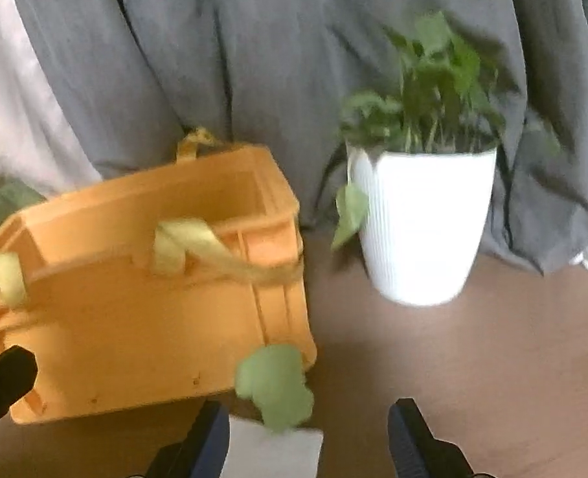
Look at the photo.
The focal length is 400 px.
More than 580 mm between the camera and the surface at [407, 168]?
No.

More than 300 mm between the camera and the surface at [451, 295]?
Yes.

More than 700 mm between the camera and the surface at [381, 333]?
No.

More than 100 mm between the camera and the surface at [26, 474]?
Yes.

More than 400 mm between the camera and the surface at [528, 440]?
No.

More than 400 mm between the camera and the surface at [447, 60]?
No.

